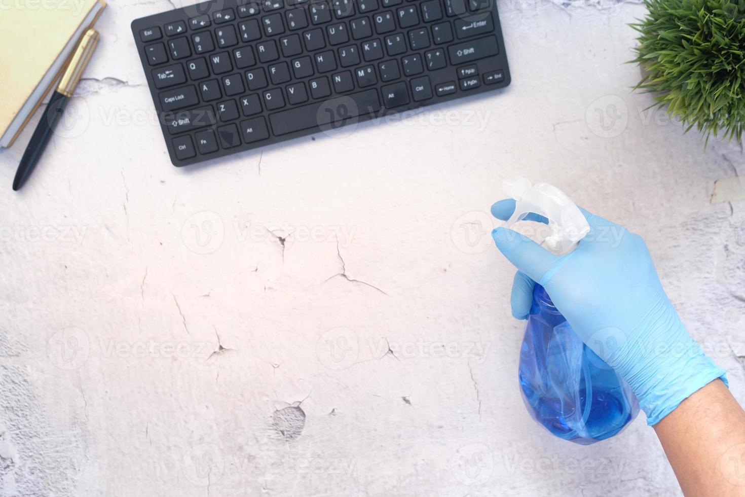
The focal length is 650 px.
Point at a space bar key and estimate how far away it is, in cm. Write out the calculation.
Position in the image: (325, 112)
Endpoints: (272, 125), (378, 99)
Apparent size = sqrt((378 - 272)**2 + (125 - 99)**2) = 109 px
Real size ~ 8.5 cm
Depth = focal length * real size / apparent size = 650 * 8.5 / 109 = 50.7 cm
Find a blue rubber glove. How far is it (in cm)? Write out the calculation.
Position in the image: (612, 309)
Endpoints: (500, 201), (697, 389)
Apparent size = sqrt((697 - 500)**2 + (389 - 201)**2) = 272 px
Real size ~ 19.2 cm
Depth = focal length * real size / apparent size = 650 * 19.2 / 272 = 45.9 cm
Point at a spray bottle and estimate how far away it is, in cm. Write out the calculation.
Position in the image: (556, 346)
Endpoints: (524, 178), (585, 444)
Apparent size = sqrt((585 - 524)**2 + (444 - 178)**2) = 273 px
Real size ~ 20.2 cm
Depth = focal length * real size / apparent size = 650 * 20.2 / 273 = 48.1 cm
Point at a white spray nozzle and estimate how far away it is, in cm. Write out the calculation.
Position in the image: (548, 209)
Endpoints: (506, 179), (580, 239)
Apparent size = sqrt((580 - 506)**2 + (239 - 179)**2) = 95 px
Real size ~ 6.4 cm
Depth = focal length * real size / apparent size = 650 * 6.4 / 95 = 43.8 cm
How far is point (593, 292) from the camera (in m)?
0.46
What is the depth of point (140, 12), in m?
0.52
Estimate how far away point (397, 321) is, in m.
0.53
